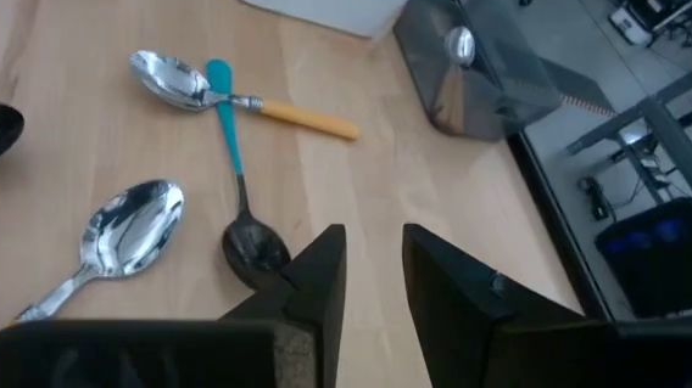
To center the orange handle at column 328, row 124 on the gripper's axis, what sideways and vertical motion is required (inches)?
Left: 0.7 inches, down: 1.1 inches
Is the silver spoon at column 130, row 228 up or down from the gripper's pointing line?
Down
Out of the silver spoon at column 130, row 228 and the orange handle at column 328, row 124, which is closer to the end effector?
The silver spoon
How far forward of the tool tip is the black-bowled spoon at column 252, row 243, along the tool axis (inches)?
4.4 inches
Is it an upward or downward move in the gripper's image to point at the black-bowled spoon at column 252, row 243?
Down
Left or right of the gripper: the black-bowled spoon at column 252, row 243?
Left
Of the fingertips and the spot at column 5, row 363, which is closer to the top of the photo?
The fingertips
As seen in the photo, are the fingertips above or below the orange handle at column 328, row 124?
Below
